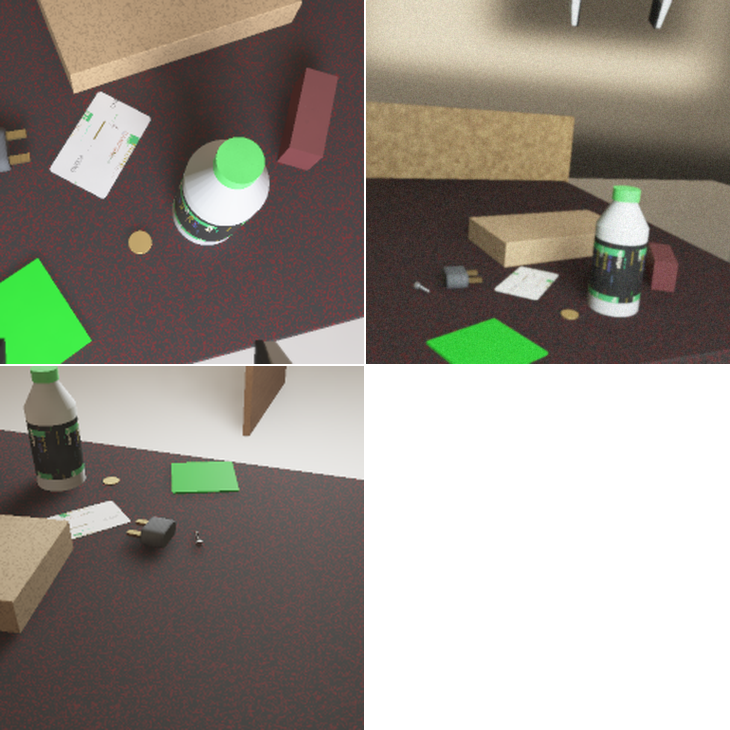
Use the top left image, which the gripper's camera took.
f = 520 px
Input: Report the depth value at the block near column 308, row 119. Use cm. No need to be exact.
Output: 44 cm
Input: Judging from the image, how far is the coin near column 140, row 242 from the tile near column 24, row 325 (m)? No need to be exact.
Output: 0.11 m
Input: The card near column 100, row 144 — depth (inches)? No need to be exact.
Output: 18 in
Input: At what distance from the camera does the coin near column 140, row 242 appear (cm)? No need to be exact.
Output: 43 cm
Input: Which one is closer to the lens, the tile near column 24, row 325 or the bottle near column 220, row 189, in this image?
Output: the bottle
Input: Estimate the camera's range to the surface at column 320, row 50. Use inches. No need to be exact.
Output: 20 in
